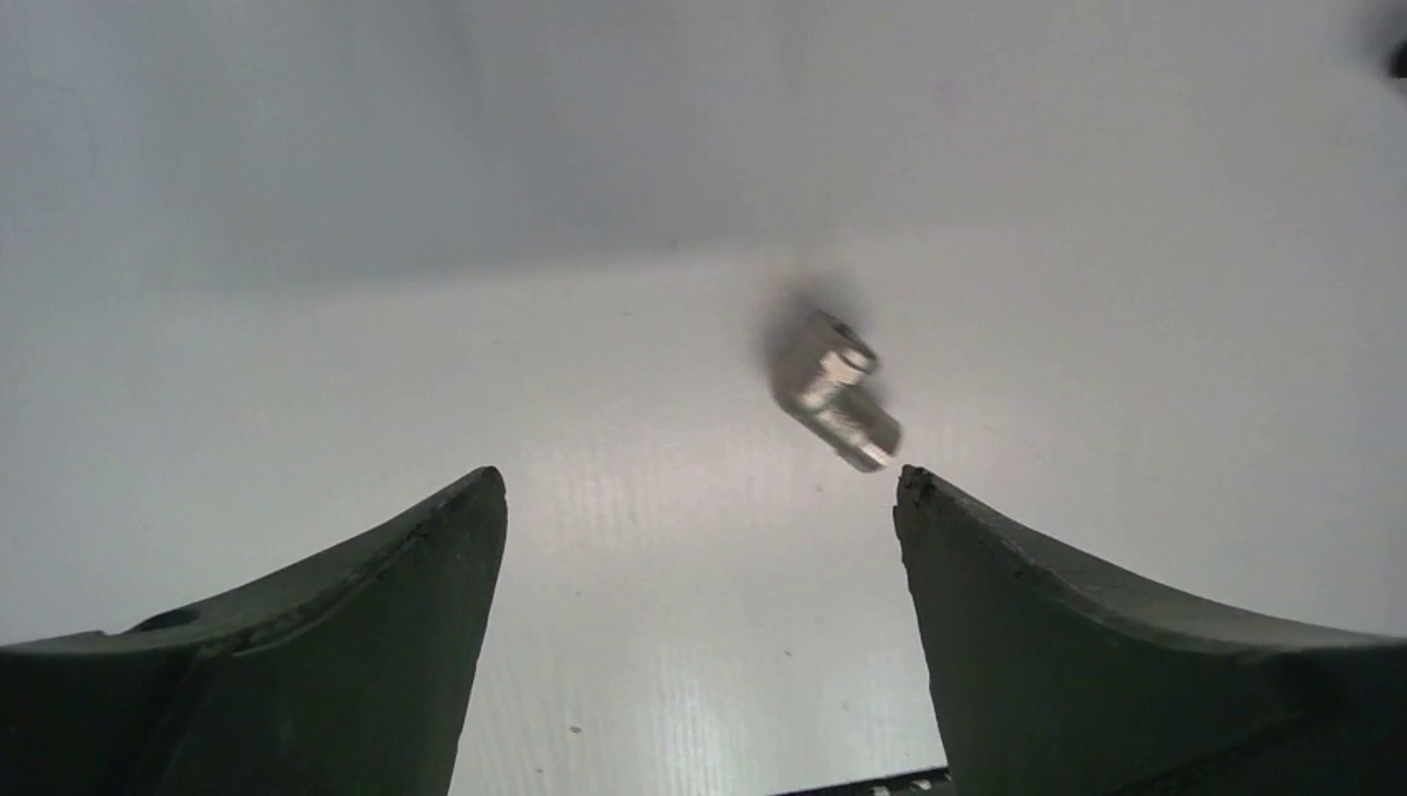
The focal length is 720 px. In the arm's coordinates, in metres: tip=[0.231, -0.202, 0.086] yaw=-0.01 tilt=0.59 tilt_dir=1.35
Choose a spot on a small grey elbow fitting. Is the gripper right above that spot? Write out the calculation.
Small grey elbow fitting: pixel (823, 368)
Going straight down, the gripper lands at: (668, 381)
Offset right in the image: about 0.047 m
Offset up in the image: about 0.005 m
Image right, in the arm's axes = (cos(yaw), sin(yaw)) = (cos(-0.01), sin(-0.01)) = (1.000, -0.010)
Image up, in the arm's axes = (-sin(yaw), cos(yaw)) = (0.010, 1.000)
Move = offset right * image right + offset up * image up = 0.047 * (1.000, -0.010) + 0.005 * (0.010, 1.000) = (0.047, 0.005) m
Goal = tip + move = (0.231, -0.202) + (0.047, 0.005) = (0.278, -0.197) m
Distance to move = sqrt(0.047^2 + 0.005^2) = 0.047 m
Lined up (within 0.02 m)? 0.047 >= 0.02, so no
